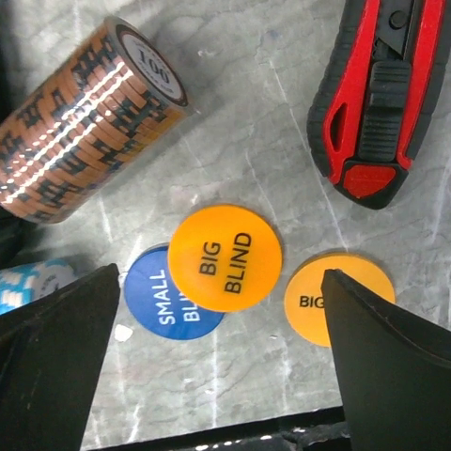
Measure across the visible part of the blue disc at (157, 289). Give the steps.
Real size ≈ 4.8 cm
Edges: (135, 260), (196, 338)
Apparent size = √((196 − 135)² + (338 − 260)²) = 99 px
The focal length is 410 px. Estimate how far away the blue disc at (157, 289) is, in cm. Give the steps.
Distance from the camera = focal length × real size ÷ apparent size = 410 × 4.8 ÷ 99 = 19.9 cm
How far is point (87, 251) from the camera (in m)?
0.189
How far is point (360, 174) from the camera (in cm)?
14.4
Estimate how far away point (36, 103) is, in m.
0.130
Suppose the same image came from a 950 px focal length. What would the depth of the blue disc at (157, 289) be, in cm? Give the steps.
Distance from the camera = focal length × real size ÷ apparent size = 950 × 4.8 ÷ 99 = 46.1 cm
